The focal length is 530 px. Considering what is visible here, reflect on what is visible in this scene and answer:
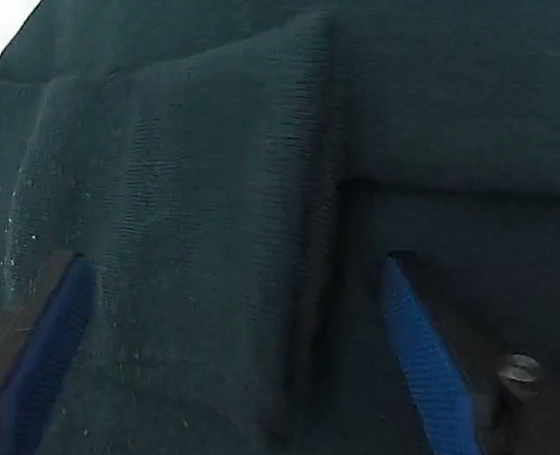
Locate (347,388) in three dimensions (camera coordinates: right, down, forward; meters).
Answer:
(0.014, 0.034, 0.107)

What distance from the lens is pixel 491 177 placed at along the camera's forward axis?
89mm

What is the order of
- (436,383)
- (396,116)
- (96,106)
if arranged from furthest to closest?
(96,106) → (396,116) → (436,383)

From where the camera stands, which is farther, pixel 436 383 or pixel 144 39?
pixel 144 39

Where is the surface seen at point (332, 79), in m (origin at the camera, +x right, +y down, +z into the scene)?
(0.011, -0.031, 0.108)

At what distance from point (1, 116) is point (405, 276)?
0.593 feet

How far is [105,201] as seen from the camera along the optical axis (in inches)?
5.63

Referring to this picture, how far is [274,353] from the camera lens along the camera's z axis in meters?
0.109

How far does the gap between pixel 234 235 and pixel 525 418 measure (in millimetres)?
72

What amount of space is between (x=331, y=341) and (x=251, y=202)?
0.112ft

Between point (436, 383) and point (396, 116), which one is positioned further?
point (396, 116)

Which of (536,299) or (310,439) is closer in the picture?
(536,299)

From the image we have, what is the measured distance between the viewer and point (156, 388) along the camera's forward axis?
13.3 centimetres

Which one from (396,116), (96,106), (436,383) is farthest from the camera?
(96,106)

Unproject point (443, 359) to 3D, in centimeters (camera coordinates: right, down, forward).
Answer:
(2.5, 2.1, 7.6)

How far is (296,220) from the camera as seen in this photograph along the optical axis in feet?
0.354

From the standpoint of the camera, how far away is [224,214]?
11.8cm

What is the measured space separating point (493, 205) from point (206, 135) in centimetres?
6.7

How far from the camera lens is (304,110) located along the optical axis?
10.8cm

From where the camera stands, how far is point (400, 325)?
9.3 centimetres

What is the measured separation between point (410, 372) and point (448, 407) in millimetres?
16

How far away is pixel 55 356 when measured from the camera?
8.1cm
